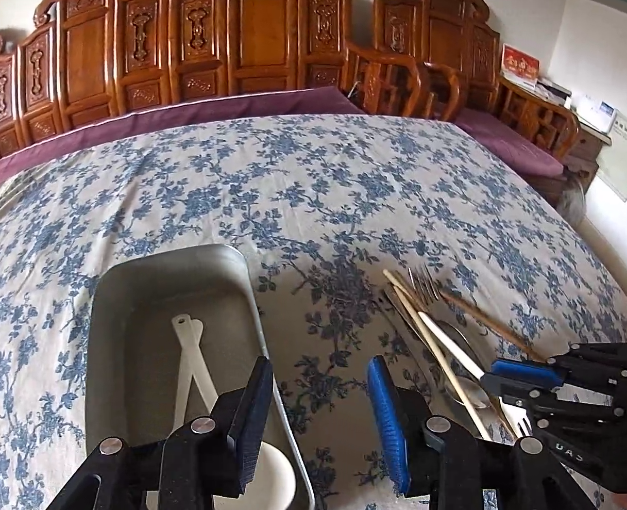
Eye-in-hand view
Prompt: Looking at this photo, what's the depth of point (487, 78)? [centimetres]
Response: 123.9 cm.

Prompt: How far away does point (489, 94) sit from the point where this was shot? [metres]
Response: 1.280 m.

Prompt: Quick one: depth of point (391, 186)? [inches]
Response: 16.7 in.

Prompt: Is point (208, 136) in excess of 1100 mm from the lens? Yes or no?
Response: No.

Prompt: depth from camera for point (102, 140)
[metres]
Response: 0.791 m.

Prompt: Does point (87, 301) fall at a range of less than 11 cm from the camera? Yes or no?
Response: No.

